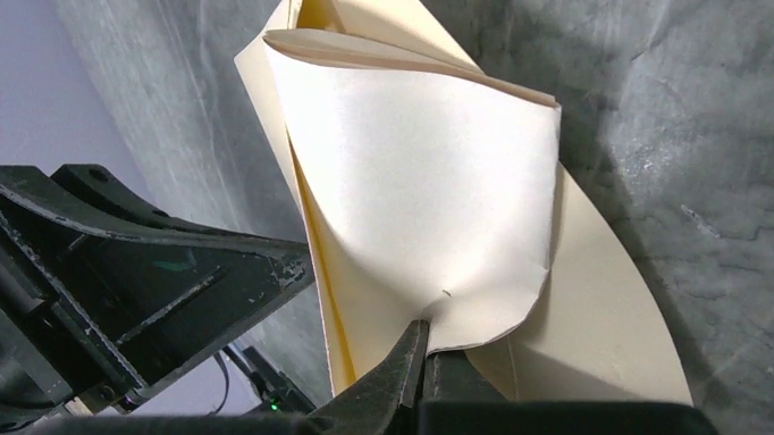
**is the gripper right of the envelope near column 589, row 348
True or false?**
False

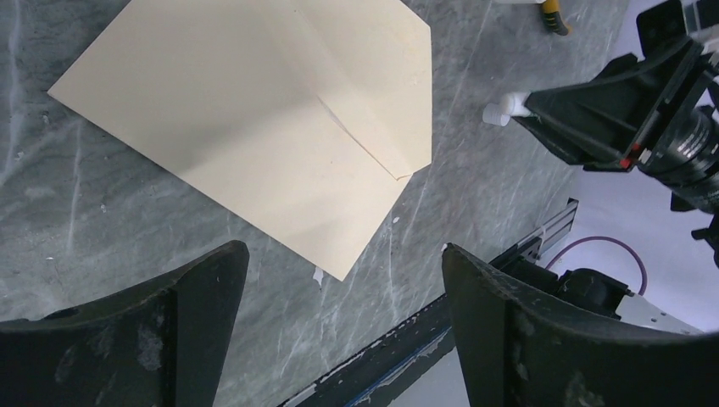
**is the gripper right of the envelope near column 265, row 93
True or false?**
True

